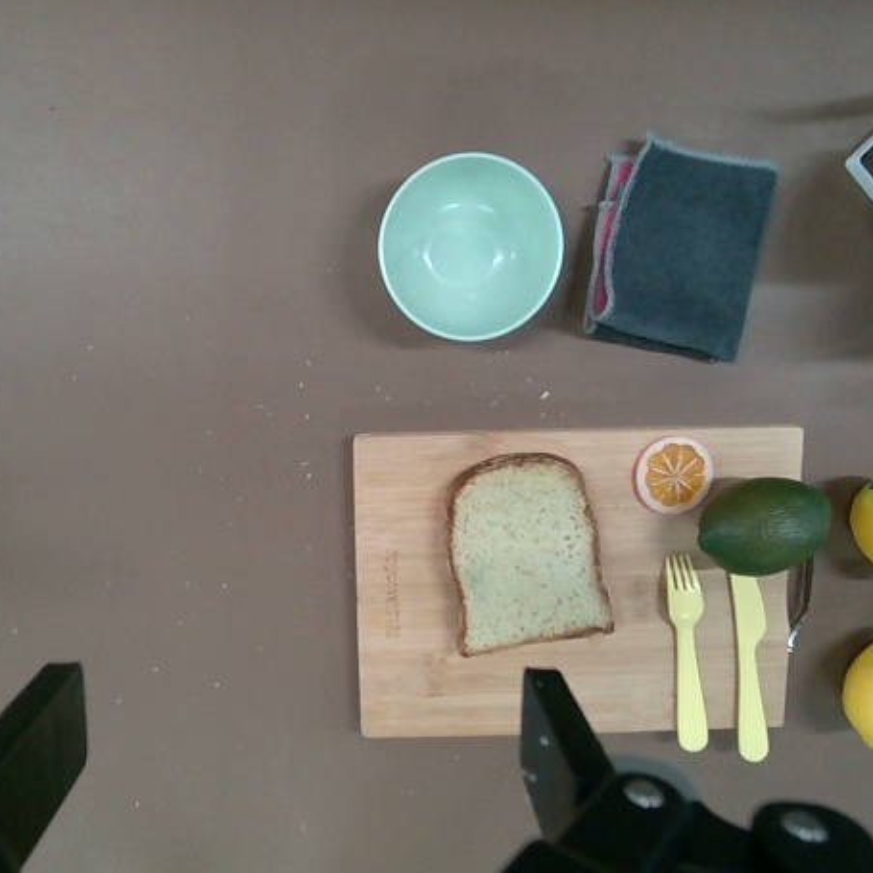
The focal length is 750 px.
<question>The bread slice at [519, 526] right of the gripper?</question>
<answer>yes</answer>
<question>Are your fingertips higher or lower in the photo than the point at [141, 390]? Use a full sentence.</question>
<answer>In the photo, the fingertips appear lower than the point at [141, 390].</answer>
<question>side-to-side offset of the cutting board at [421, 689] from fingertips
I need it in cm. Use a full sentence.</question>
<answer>Taken left-right from the claw, the cutting board at [421, 689] is located 6.1 centimetres to the right.</answer>
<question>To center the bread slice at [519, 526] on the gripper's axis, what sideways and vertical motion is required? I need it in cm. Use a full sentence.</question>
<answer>The alignment correction needed for the bread slice at [519, 526] in the gripper's own frame is 13.2 centimetres to the right and 6.6 centimetres down.</answer>
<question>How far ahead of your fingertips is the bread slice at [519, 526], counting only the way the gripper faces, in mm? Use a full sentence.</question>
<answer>Counting only the direction the gripper points, the bread slice at [519, 526] is ahead of the jaw tips by 377 millimetres.</answer>
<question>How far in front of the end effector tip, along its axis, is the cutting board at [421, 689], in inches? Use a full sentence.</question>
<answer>For the fingertips to be even with the cutting board at [421, 689], the arm must advance 15.1 inches.</answer>
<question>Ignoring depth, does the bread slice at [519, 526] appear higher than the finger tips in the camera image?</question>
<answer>Yes.</answer>
